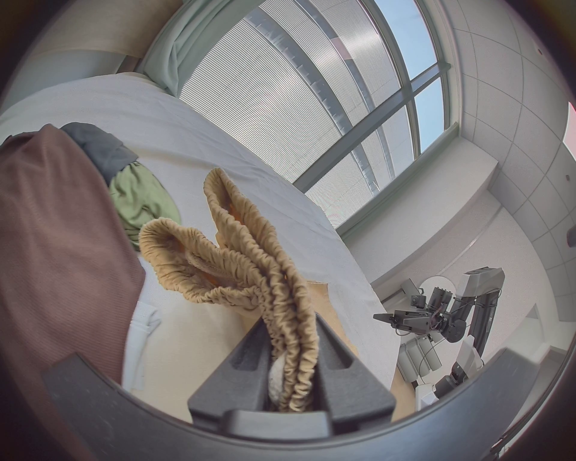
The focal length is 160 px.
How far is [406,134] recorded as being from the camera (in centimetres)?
141.9

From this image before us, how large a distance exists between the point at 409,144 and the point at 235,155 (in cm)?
217.3

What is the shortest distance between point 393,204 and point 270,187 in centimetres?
191.5

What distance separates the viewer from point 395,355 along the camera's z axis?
0.53 meters

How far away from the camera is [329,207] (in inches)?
72.53

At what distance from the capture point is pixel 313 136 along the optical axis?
4.070 ft

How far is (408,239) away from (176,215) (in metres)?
2.25

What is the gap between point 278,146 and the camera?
1203 millimetres

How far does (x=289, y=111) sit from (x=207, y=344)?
1356 mm

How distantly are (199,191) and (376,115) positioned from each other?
5.601ft

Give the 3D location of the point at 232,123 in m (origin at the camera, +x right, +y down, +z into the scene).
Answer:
(-0.389, -0.756, 0.924)

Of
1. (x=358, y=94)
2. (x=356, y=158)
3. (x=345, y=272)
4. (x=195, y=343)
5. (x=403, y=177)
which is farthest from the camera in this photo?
(x=403, y=177)

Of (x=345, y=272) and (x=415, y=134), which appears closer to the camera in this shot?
(x=345, y=272)

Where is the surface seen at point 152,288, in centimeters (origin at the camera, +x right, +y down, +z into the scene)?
(-15.8, 6.7, 13.8)

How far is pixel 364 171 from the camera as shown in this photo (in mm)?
1604

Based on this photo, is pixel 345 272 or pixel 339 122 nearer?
pixel 345 272

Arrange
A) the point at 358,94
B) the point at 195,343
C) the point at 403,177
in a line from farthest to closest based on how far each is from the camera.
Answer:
the point at 403,177
the point at 358,94
the point at 195,343

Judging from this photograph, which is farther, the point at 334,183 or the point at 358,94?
the point at 334,183

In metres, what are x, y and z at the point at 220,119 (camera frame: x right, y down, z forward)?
(-0.459, -0.762, 0.871)

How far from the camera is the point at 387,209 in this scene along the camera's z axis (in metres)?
1.91

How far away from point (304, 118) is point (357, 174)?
875mm

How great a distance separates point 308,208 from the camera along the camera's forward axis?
1.13 meters

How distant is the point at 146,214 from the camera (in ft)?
0.50
